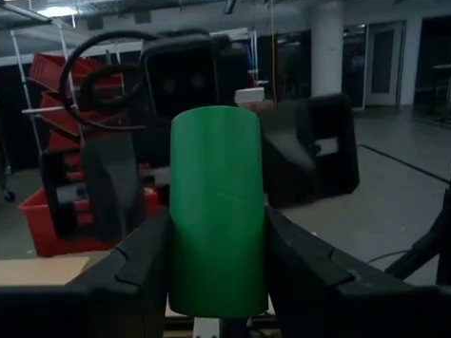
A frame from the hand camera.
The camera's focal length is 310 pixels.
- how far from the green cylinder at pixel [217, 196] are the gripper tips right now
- 23 millimetres
